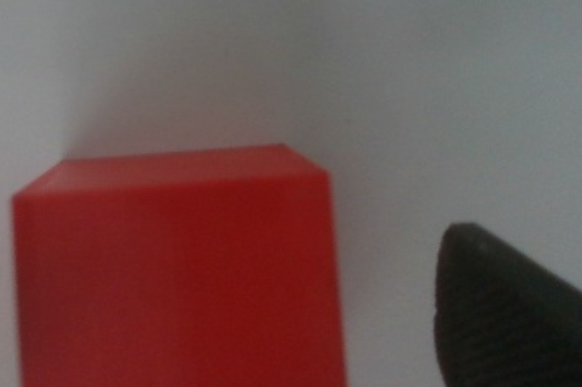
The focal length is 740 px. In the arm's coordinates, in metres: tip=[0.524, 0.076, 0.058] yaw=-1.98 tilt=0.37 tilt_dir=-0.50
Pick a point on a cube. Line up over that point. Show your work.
Cube: at (173, 279)
Going straight down, the gripper lands at: (211, 275)
Gap right in the picture ≈ -0.006 m
Gap up in the picture ≈ 0.001 m
Picture right, in the arm's axes = (cos(yaw), sin(yaw)) = (cos(-1.98), sin(-1.98)) = (-0.398, -0.917)
Picture up, in the arm's axes = (-sin(yaw), cos(yaw)) = (0.917, -0.398)
Move = gap right × picture right + gap up × picture up = -0.006 × (-0.398, -0.917) + 0.001 × (0.917, -0.398) = (0.003, 0.005) m
Goal = tip + move = (0.524, 0.076) + (0.003, 0.005) = (0.527, 0.081) m
Distance to move = √(0.003² + 0.005²) = 0.006 m
Lined up before moving (within 0.02 m)? 0.006 < 0.02, so yes
